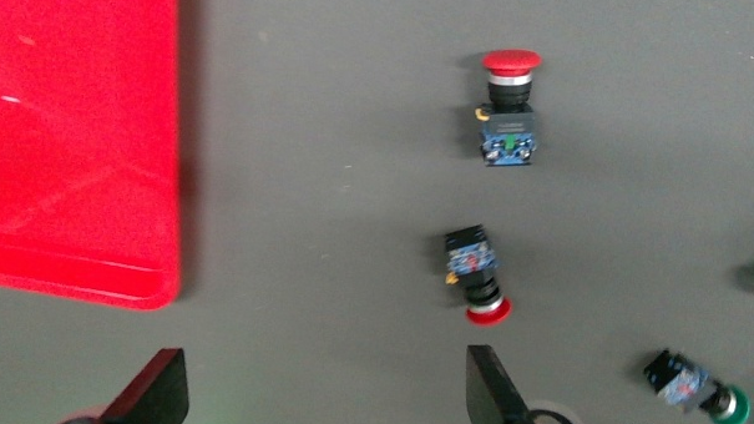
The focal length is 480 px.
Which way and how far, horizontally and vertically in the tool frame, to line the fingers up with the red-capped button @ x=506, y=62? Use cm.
10.7 cm right; 13.6 cm up
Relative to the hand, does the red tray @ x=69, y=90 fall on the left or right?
left
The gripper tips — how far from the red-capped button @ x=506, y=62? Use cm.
24.0 cm
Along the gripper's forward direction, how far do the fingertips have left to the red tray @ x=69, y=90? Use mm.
227 mm
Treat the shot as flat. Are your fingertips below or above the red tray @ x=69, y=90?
below
